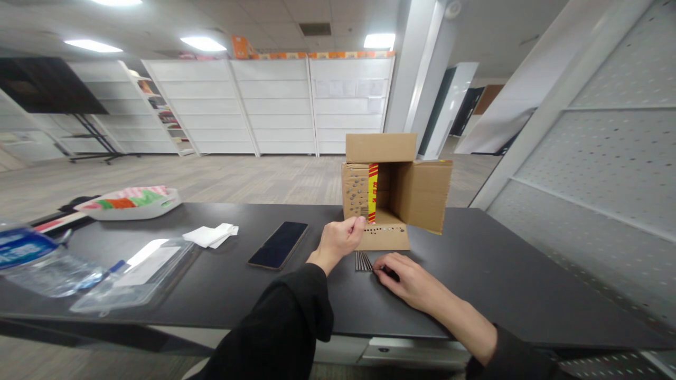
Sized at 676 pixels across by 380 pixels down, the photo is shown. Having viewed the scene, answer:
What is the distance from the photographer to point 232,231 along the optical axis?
0.450 meters

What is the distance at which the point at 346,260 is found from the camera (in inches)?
14.39

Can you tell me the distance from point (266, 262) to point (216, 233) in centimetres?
18.7

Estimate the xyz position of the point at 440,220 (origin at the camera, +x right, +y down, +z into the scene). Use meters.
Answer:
(0.211, 0.076, 0.342)

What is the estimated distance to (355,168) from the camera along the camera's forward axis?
36.8 centimetres

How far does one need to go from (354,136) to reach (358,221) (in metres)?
0.232

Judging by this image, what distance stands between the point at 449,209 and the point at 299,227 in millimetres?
537

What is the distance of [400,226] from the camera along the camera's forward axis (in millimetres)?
412

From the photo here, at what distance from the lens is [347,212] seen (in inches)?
16.01

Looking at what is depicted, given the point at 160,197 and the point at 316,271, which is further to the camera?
the point at 160,197

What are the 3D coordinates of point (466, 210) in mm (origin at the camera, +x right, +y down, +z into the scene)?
(444, 81, 571)

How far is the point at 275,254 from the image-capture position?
0.367 m

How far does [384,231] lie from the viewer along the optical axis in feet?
1.324

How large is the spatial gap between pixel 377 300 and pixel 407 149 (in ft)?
1.266

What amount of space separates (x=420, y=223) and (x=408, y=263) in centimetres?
12.8

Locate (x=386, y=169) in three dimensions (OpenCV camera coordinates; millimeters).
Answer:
(155, -96, 522)

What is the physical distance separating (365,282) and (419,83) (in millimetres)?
3260

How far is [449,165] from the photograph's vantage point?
0.310 m

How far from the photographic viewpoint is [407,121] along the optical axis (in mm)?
2710
